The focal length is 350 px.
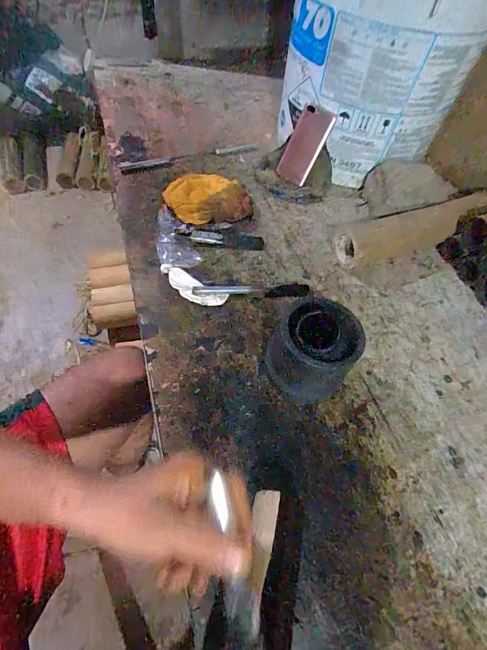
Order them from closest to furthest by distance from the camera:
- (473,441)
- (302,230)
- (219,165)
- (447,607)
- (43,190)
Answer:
(447,607)
(473,441)
(302,230)
(219,165)
(43,190)

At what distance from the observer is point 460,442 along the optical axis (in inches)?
17.84

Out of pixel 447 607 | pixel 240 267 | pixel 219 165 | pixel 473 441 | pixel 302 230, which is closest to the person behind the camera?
pixel 447 607

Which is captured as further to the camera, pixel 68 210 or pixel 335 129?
pixel 68 210

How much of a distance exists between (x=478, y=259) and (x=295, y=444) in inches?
17.48

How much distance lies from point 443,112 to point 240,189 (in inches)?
15.25

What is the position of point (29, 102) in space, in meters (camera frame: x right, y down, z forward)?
(-0.729, -0.757, 1.188)

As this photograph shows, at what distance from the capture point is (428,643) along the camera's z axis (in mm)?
337

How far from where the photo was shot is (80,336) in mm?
1080

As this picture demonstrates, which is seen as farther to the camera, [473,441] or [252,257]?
[252,257]

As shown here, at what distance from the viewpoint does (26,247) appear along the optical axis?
141.1 centimetres

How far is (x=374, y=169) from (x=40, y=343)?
101.6 cm

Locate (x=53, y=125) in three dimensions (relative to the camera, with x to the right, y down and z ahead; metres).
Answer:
(-0.621, -0.651, 1.142)

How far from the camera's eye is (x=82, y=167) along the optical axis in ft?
4.201

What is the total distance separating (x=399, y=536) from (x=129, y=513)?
0.303 metres

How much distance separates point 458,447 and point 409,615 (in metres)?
0.200

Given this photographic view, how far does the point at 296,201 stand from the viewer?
0.709 m

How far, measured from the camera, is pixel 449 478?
42.4cm

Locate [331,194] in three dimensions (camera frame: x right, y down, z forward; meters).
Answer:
(0.183, -0.272, 0.727)

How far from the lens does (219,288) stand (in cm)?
54.6

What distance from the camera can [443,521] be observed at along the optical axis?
0.398m

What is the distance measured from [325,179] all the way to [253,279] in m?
0.325
